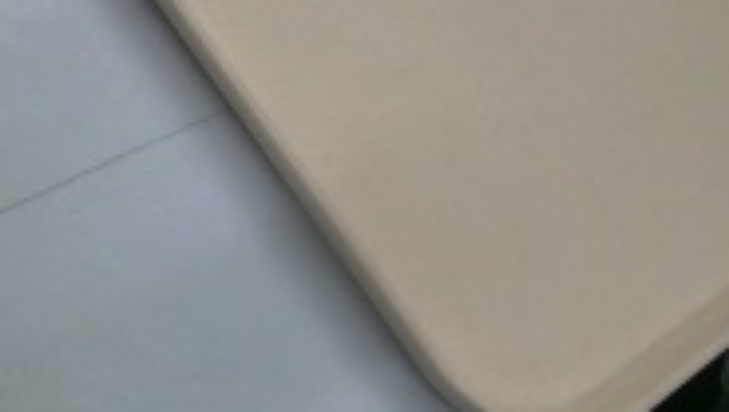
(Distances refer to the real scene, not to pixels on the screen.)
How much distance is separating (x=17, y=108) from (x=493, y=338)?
12.0cm

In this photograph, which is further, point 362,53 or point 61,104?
point 362,53

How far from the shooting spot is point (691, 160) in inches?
9.67

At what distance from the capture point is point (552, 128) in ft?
0.77

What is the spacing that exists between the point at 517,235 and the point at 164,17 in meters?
0.10

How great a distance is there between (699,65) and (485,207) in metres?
0.09

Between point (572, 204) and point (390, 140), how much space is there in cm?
4.9

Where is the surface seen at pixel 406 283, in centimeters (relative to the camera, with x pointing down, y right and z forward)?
(1.8, 0.9, 19.9)

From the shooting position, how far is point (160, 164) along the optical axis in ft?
0.64

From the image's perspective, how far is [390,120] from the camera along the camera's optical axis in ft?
0.72

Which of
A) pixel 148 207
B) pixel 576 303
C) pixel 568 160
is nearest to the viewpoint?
pixel 148 207

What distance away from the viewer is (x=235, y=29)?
0.22 meters

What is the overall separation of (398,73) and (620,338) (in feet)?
0.28

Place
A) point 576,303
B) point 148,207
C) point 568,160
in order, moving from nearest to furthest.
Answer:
point 148,207 < point 576,303 < point 568,160

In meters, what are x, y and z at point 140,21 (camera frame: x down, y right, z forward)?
(-0.045, -0.056, 0.214)

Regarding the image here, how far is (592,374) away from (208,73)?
0.12 m

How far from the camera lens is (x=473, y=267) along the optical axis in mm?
207

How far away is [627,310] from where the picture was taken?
0.21 m

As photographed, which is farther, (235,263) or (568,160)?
(568,160)

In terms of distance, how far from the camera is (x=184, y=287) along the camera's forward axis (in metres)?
0.18

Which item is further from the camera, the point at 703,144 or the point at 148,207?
the point at 703,144

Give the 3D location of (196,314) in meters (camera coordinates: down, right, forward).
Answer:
(0.023, -0.036, 0.181)

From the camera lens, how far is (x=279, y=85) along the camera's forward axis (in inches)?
8.44
